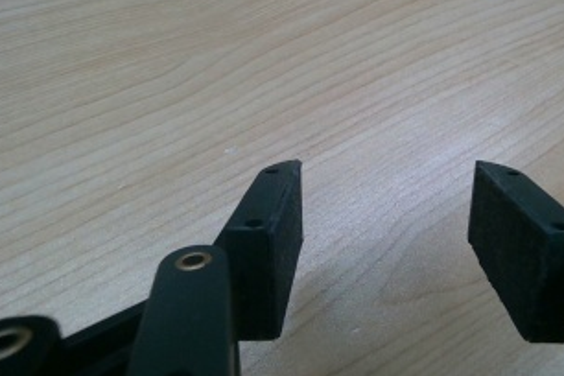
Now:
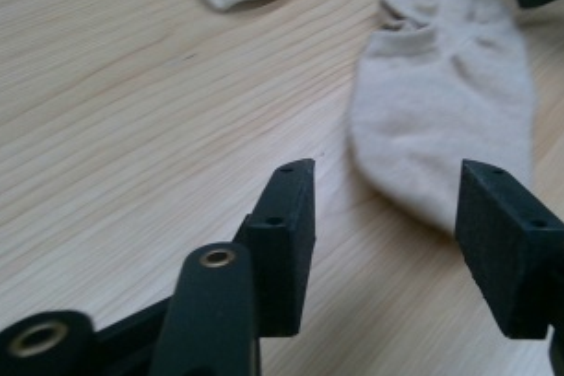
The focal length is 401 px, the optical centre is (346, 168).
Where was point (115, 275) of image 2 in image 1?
[454, 138]
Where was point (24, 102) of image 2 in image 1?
[344, 5]
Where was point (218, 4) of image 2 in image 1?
out of view
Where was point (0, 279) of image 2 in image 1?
[365, 126]
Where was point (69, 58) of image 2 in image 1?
out of view
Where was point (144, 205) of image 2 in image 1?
[464, 91]
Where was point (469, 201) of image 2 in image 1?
on the gripper
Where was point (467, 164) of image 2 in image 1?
on the gripper
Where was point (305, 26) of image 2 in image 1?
out of view
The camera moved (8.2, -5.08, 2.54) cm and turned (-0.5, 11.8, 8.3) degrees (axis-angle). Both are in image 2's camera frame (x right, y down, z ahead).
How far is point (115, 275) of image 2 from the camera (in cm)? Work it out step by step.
Match in image 1: (454, 138)
Lens distortion: small
Corrected for the turn = (454, 138) rotated by (0.5, -11.8, -8.3) degrees = (364, 127)
Disparity in x = 364 - 115 = 249 px
Pixels from centre = 364 - 346 = 18 px
Depth = (focal length · move right - pixels from centre · move ahead) / disparity = (401 · 8.2 - 18 · 2.54) / 249 = (3288.2 - 45.72) / 249 = 3242.48 / 249 = 13.0 cm
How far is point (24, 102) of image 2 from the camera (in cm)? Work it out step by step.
Match in image 1: (344, 5)
Lens distortion: small
Corrected for the turn = (344, 5) rotated by (0.5, -11.8, -8.3) degrees = (235, 4)
Disparity in x = 235 - 24 = 211 px
Pixels from centre = 235 - 346 = -111 px
Depth = (focal length · move right - pixels from centre · move ahead) / disparity = (401 · 8.2 - (-111) · 2.54) / 211 = (3288.2 - (-281.94)) / 211 = 3570.14 / 211 = 16.9 cm
